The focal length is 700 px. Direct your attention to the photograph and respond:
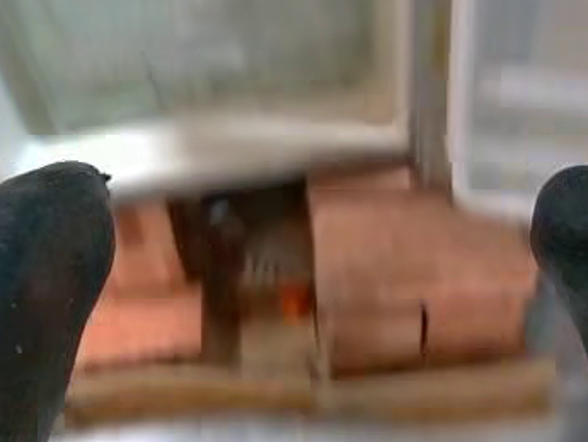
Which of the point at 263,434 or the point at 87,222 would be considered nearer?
the point at 87,222

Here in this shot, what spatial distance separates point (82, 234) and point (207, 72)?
0.650 meters

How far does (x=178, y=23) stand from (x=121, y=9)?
5.5cm

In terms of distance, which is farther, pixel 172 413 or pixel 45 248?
pixel 172 413

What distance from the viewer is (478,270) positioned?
25.47 inches

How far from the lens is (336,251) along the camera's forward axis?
25.98 inches

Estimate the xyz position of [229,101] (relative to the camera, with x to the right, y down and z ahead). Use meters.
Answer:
(-0.070, -0.129, 0.741)

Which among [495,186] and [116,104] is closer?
[495,186]

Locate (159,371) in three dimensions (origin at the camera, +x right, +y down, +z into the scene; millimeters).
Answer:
(-140, 155, 741)

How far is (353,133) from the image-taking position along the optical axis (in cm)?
70.1

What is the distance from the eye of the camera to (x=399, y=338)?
0.697 metres

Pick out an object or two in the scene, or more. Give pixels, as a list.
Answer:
- clear crisper drawer [172,0]

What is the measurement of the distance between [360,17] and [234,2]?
0.130 metres

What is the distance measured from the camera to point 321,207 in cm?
70.2

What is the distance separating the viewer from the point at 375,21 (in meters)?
0.685

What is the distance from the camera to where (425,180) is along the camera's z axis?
0.679 metres

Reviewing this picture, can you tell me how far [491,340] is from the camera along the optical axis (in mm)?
702

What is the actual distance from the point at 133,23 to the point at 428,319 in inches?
15.88
